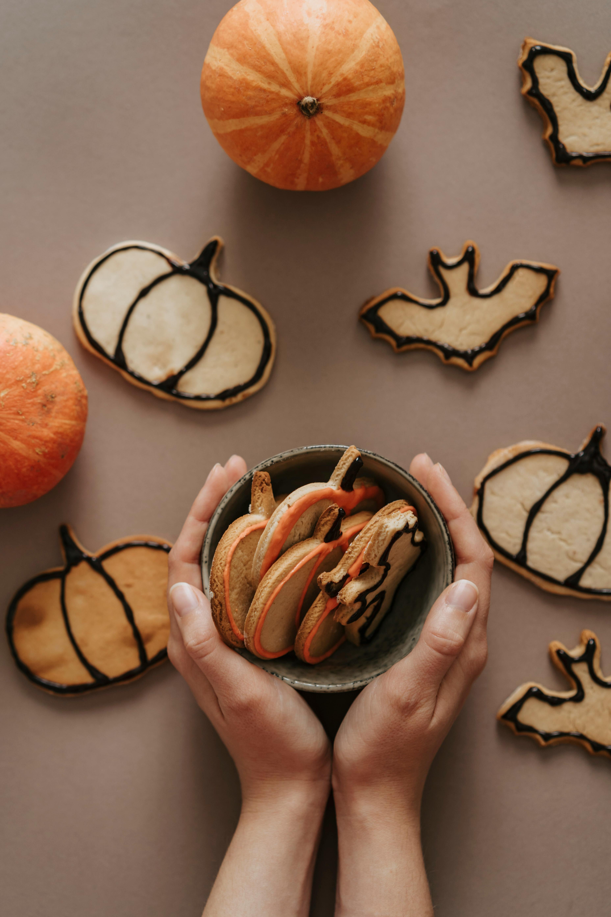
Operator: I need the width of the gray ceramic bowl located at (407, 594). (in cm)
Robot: ~13.9 cm
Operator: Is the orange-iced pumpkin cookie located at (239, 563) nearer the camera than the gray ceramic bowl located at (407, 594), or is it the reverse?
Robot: the orange-iced pumpkin cookie
